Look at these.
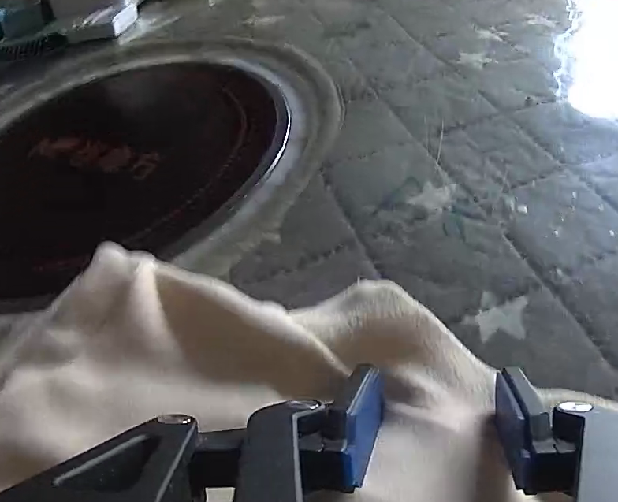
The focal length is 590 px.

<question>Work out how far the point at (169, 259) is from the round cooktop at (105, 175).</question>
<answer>9cm.</answer>
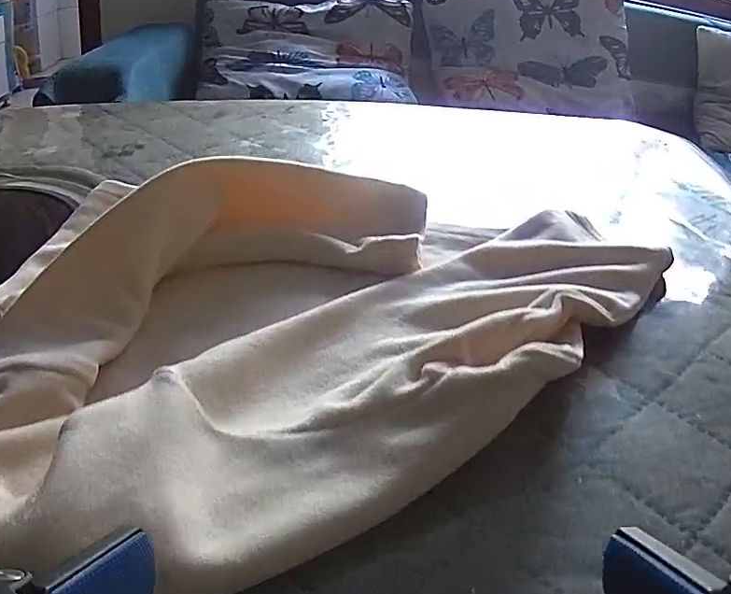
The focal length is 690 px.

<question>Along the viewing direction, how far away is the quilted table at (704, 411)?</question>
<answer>26cm.</answer>
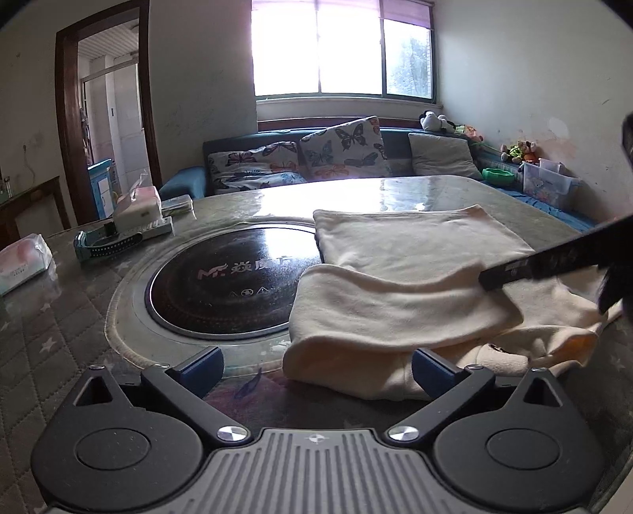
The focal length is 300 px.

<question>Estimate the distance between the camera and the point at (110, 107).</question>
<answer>275cm.</answer>
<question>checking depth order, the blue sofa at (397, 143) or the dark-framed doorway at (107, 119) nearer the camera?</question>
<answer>The blue sofa.</answer>
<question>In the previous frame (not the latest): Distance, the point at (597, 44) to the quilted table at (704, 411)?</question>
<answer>185cm.</answer>
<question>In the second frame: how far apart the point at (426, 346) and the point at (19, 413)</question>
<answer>14cm.</answer>
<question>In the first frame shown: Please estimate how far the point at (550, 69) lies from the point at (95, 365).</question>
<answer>29cm.</answer>
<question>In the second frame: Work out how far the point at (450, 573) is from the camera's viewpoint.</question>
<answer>19cm.</answer>
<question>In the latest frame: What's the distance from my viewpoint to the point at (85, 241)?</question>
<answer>36cm.</answer>
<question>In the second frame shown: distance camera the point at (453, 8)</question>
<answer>185cm.</answer>
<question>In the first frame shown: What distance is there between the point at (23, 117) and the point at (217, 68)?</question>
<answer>15cm.</answer>
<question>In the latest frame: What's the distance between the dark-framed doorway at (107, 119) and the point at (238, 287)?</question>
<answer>432cm.</answer>
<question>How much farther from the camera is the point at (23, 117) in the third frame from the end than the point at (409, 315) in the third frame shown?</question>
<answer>17cm.</answer>
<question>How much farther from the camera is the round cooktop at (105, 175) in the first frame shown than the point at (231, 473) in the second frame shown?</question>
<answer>11cm.</answer>
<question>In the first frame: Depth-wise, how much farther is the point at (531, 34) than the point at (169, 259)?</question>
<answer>11cm.</answer>
